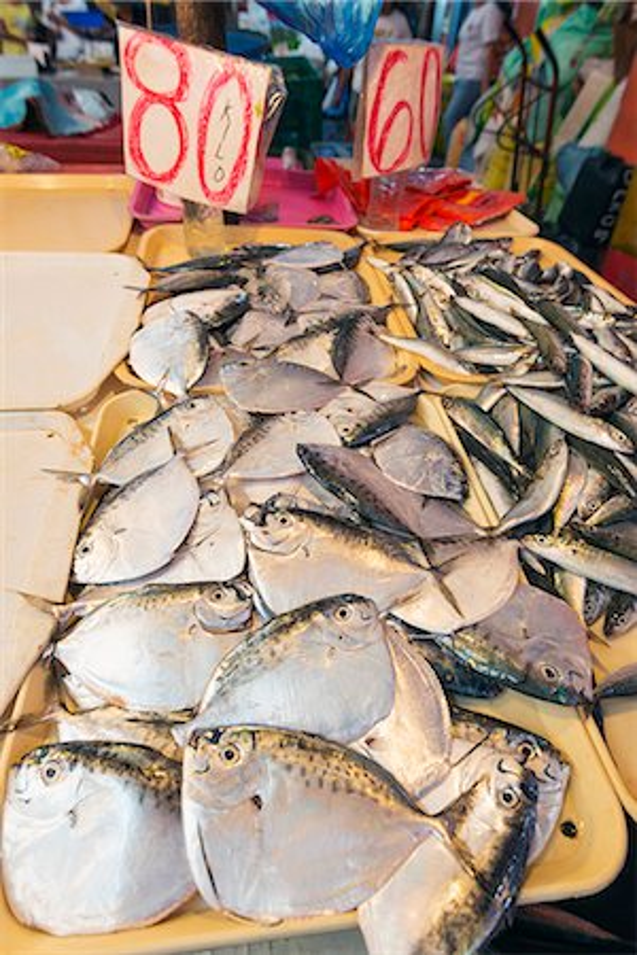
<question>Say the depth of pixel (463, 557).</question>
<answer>That's 642 mm.</answer>
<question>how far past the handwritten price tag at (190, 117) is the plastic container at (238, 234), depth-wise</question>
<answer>About 183 mm.</answer>
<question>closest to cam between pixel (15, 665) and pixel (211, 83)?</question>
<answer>Pixel (15, 665).</answer>
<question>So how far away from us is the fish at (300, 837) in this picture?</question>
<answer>Estimated at 506 mm.</answer>
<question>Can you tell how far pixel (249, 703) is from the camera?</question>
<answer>545 mm from the camera.</answer>
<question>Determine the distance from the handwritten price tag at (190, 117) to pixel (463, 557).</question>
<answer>approx 615 mm</answer>
